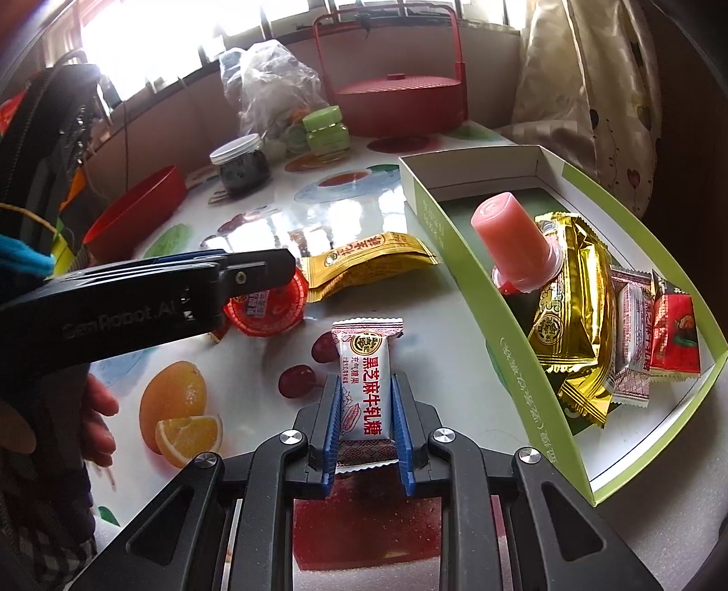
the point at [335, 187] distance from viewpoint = 0.268 m.
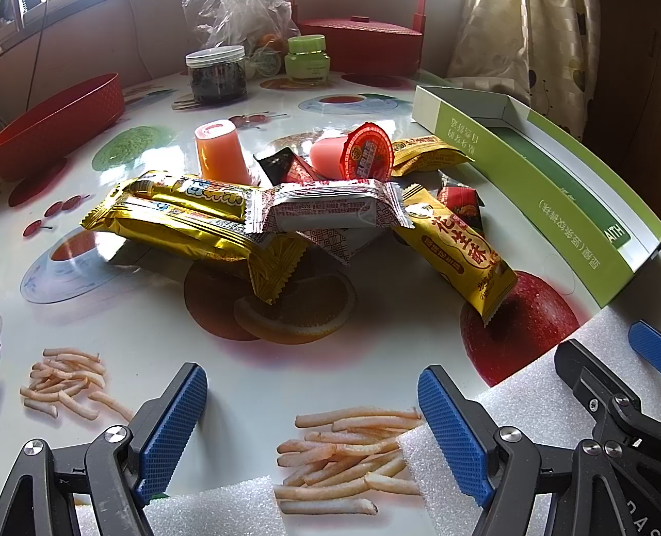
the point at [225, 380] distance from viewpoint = 0.115 m.
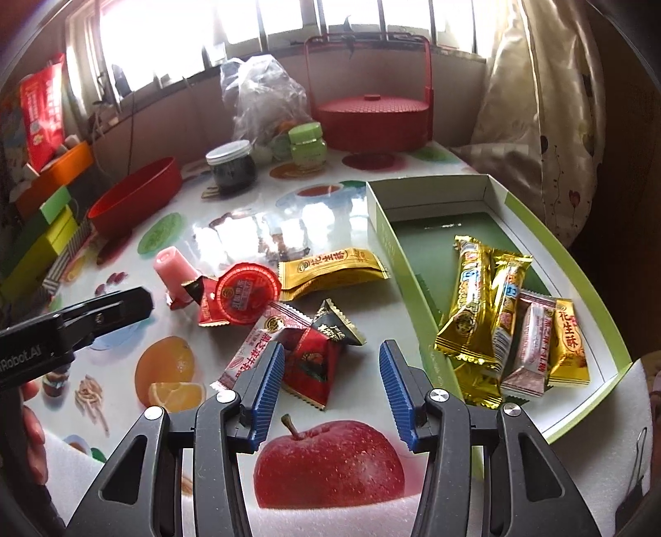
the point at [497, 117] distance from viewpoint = 0.456 m.
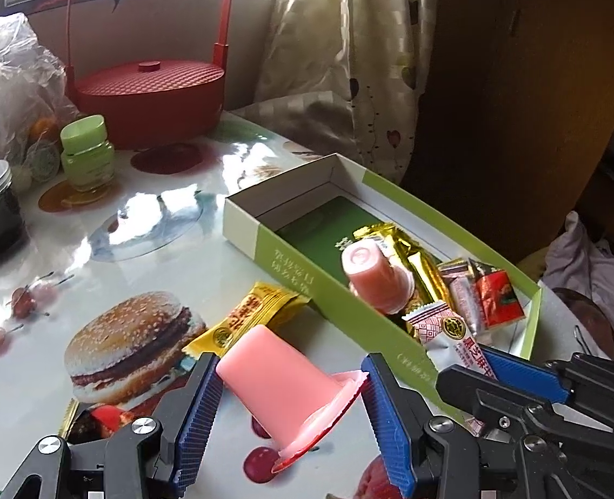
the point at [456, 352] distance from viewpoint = 0.133 m.
